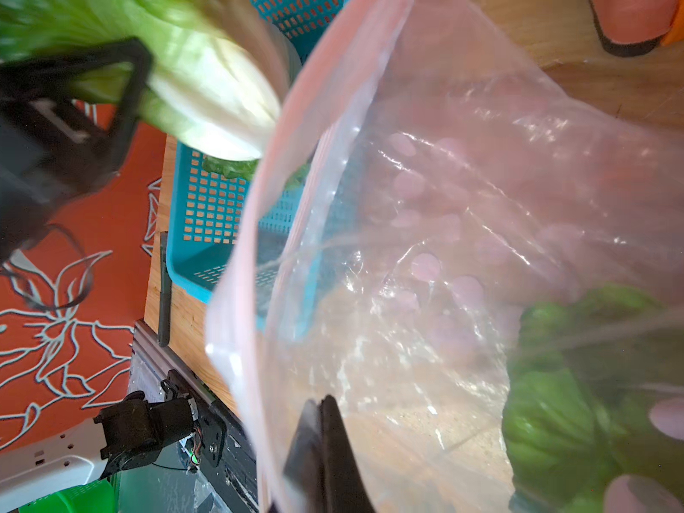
Camera-to-spot at (125,210) range? Roughly is fine.
Answer:
625 mm
which is deeper the spot at (131,198) or the spot at (484,459)
Answer:
the spot at (131,198)
The spot at (241,460): how much farther than the spot at (356,437)? Roughly is fine.
Answer:
127 mm
Less than 500 mm from the camera: is that where the spot at (463,455) is?
Answer:
yes
How far into the scene is the spot at (185,424), counting from the camera? Roughly is fine.
Answer:
478 mm
